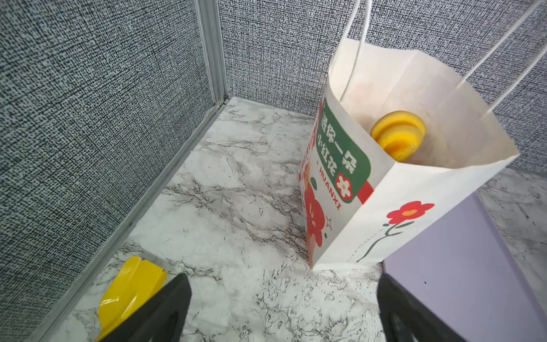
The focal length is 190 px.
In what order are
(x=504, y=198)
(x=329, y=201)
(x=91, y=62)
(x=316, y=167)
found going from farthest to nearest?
(x=504, y=198), (x=91, y=62), (x=316, y=167), (x=329, y=201)

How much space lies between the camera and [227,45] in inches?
21.27

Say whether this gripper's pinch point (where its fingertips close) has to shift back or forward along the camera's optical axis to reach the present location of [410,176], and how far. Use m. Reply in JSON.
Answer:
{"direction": "forward", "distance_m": 0.043}

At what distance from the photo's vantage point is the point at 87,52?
0.274 metres

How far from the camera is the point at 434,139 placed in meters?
0.233

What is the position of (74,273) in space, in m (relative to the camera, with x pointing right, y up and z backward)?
(-0.353, -0.159, -0.327)

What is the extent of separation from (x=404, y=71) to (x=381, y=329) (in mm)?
358

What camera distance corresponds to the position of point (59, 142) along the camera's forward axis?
10.45 inches

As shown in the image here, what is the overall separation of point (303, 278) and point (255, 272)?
0.079 meters

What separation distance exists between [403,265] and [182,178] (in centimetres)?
45.6

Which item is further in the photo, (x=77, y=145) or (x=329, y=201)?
(x=77, y=145)

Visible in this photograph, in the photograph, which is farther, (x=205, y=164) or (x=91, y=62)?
(x=205, y=164)

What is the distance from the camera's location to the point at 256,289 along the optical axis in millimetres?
302

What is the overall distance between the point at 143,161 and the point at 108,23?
8.95 inches

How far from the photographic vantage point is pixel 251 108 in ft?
1.875

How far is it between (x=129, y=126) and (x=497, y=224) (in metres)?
0.788

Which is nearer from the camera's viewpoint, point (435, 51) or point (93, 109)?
point (93, 109)

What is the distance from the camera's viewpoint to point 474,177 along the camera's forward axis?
0.145 m

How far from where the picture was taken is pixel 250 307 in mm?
287

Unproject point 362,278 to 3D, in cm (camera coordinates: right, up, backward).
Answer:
(14.1, -16.7, -32.7)

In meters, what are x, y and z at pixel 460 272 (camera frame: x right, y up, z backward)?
(0.330, -0.167, -0.347)

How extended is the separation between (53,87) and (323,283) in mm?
462

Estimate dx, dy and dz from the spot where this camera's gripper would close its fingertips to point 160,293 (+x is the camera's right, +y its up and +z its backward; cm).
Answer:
(-5.0, 0.4, 1.6)

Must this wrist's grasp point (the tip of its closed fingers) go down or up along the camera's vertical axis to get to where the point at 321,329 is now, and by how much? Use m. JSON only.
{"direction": "down", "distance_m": 0.163}

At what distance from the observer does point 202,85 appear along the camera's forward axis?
55.9 centimetres

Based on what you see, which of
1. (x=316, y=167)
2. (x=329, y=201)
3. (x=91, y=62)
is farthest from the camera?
(x=91, y=62)

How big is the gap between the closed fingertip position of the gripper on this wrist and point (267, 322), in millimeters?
239
